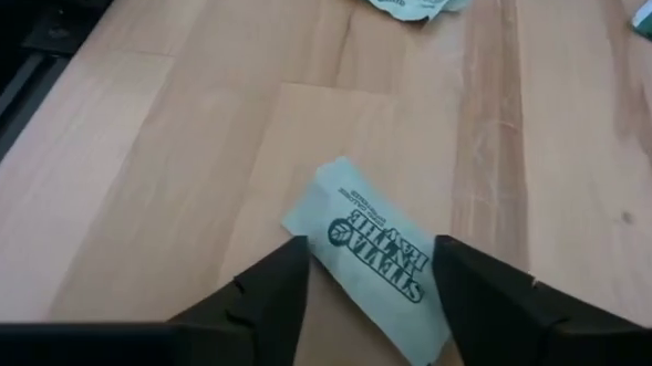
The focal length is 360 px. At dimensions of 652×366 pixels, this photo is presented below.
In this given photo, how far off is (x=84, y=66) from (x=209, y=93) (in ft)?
0.14

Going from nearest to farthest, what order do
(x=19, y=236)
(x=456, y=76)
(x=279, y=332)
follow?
1. (x=279, y=332)
2. (x=19, y=236)
3. (x=456, y=76)

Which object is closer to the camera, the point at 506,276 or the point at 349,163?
the point at 506,276

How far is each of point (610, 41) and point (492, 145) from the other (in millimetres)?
65

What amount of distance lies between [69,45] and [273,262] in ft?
0.35

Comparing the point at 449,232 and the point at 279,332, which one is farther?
the point at 449,232

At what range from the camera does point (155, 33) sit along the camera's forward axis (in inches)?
4.96

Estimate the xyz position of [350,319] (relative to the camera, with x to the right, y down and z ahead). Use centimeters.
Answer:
(0.6, 3.3, 8.6)

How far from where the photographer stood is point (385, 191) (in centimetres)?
9.9

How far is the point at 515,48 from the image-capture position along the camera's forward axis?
0.401ft

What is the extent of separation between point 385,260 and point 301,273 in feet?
0.07

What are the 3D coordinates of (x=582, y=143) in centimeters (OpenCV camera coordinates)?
(7.9, -1.2, 10.7)

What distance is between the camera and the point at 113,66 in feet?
0.39

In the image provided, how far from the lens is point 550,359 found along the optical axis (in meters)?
0.06

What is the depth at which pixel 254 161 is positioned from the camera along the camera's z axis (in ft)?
0.34

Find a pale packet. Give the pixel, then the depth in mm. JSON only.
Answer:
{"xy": [378, 259], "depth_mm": 92}

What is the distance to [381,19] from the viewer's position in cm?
12.8

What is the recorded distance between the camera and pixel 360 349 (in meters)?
0.08
